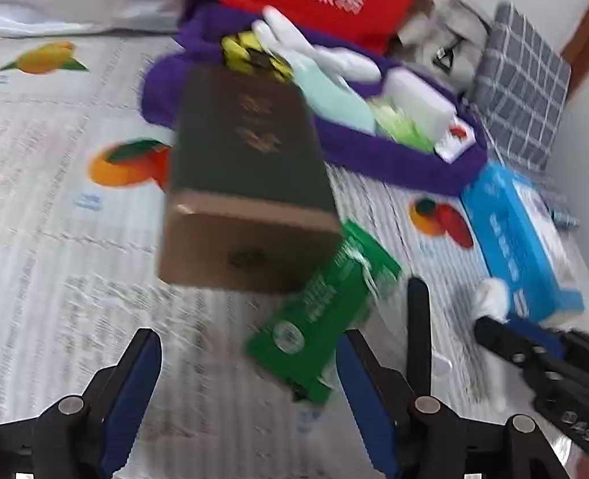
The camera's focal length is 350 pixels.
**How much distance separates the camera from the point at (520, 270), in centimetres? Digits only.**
25.9

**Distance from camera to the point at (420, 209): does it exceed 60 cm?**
nope

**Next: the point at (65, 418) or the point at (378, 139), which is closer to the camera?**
point at (65, 418)

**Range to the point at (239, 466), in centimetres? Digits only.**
13.4

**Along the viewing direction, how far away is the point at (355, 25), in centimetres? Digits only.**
37.6

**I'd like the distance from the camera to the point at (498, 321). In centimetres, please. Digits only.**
18.0

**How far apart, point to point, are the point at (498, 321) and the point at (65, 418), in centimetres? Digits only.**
21.1

